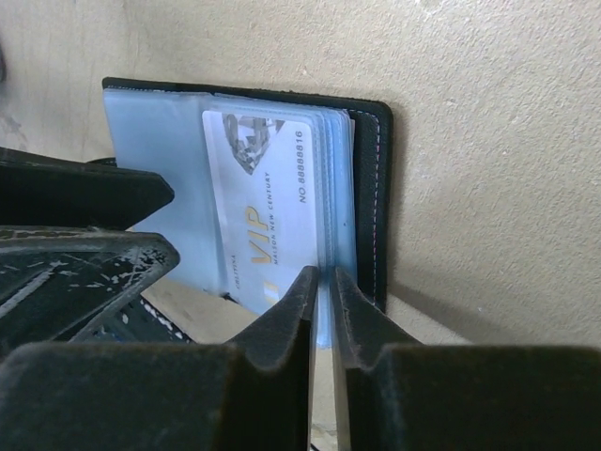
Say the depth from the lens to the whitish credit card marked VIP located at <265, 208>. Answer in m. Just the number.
0.156

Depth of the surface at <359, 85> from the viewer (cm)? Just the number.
12.7

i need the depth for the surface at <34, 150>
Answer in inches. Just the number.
12.1

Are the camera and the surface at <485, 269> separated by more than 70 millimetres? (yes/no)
yes

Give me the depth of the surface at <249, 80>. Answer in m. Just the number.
0.155

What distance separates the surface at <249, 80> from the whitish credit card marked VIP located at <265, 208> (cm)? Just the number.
4.8

